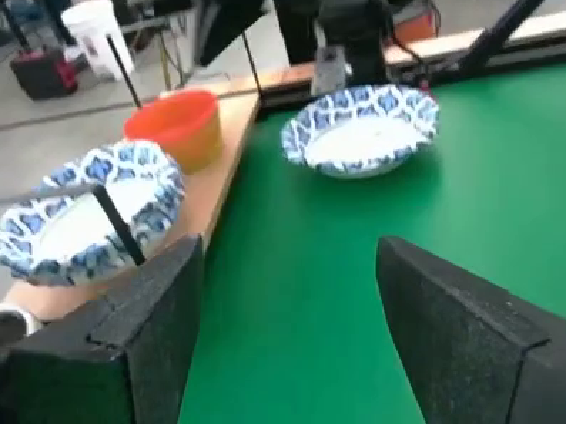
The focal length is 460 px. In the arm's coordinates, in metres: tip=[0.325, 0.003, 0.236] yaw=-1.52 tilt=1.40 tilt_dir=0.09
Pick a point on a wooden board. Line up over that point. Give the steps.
Wooden board: pixel (50, 302)
Going straight down, the gripper lands: below the image
Error right in the image ≈ -0.244 m
Error up in the image ≈ 0.219 m
Image right, in the arm's axes = (cos(yaw), sin(yaw)) = (cos(-1.52), sin(-1.52)) = (0.051, -0.999)
Image up, in the arm's axes = (-sin(yaw), cos(yaw)) = (0.999, 0.051)
Move = error right × image right + error up × image up = -0.244 × (0.051, -0.999) + 0.219 × (0.999, 0.051) = (0.206, 0.255) m
New position = tip + move = (0.325, 0.003) + (0.206, 0.255) = (0.531, 0.258) m
Distance to move = √(0.206² + 0.255²) = 0.328 m
Lined up before the move (within 0.02 m)? 0.328 ≥ 0.02, so no
